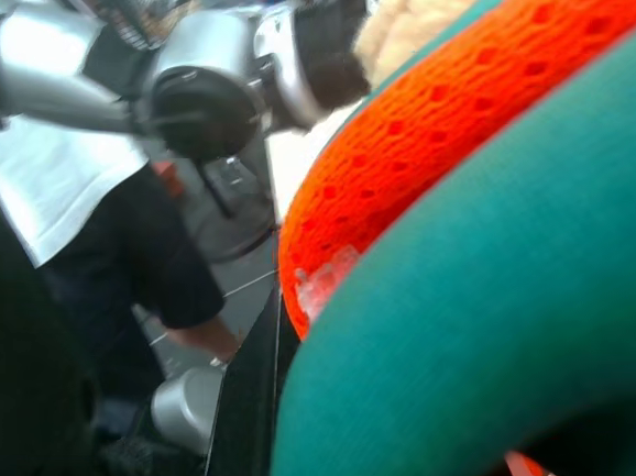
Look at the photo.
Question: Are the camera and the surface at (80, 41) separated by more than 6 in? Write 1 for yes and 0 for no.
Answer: 1

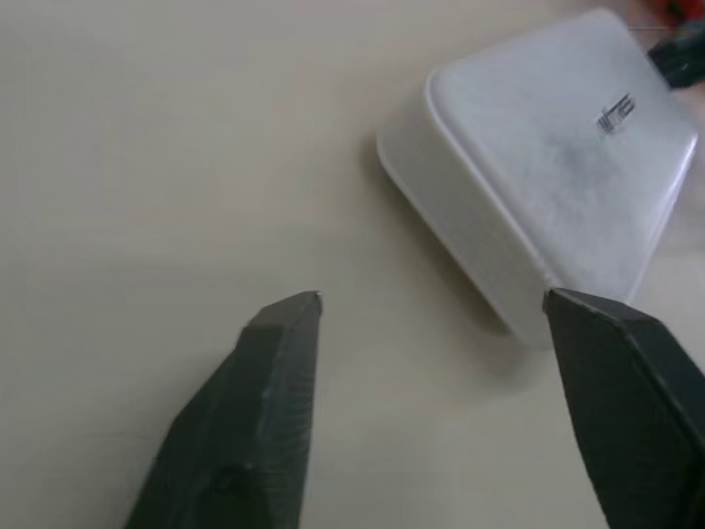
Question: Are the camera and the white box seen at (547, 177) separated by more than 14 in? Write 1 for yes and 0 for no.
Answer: 0

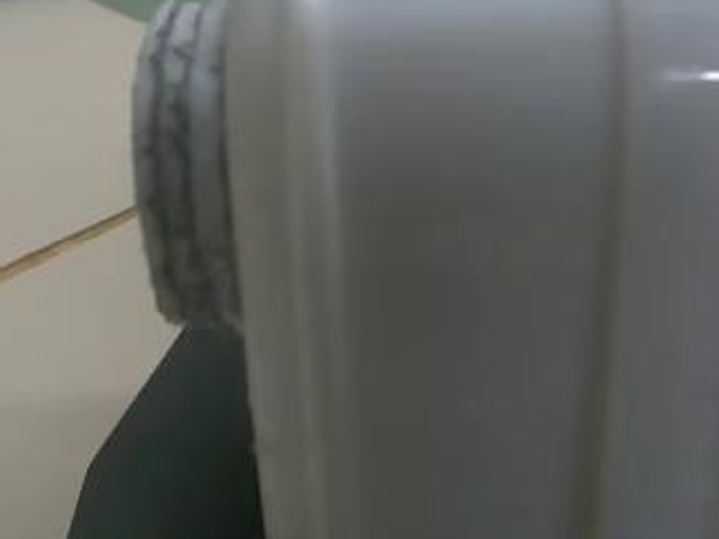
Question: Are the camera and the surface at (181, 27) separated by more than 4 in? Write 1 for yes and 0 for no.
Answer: 0

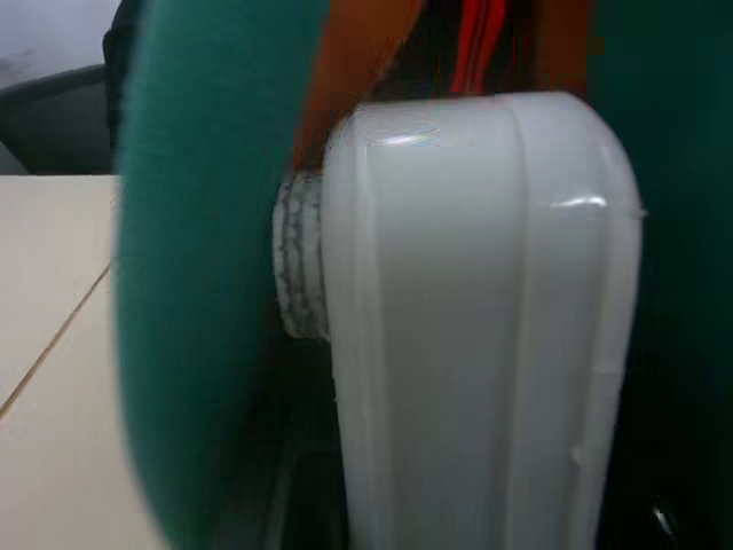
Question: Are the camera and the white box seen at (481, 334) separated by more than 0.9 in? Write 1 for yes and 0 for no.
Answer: 1

